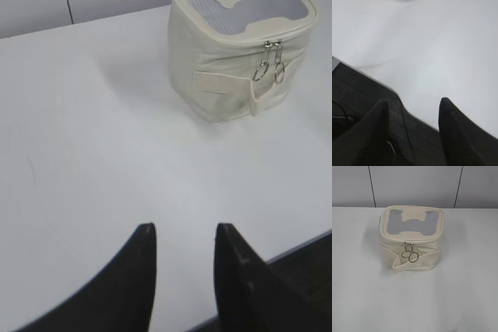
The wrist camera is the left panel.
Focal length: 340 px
to reach the pulls near (260, 71) the gripper should move how much each direction in its frame
Head 0.105 meters right, 0.013 meters up and 0.363 meters forward.
